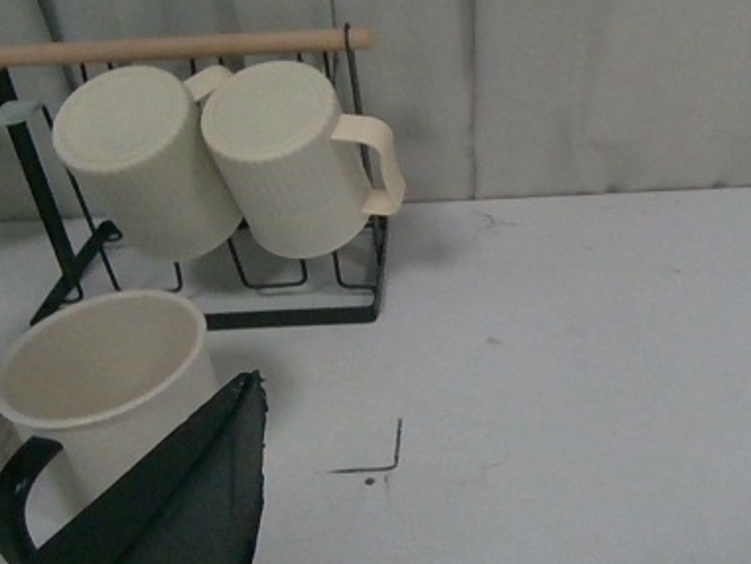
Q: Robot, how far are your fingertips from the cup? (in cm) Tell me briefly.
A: The distance separating the cup from the fingertips is 38.0 centimeters.
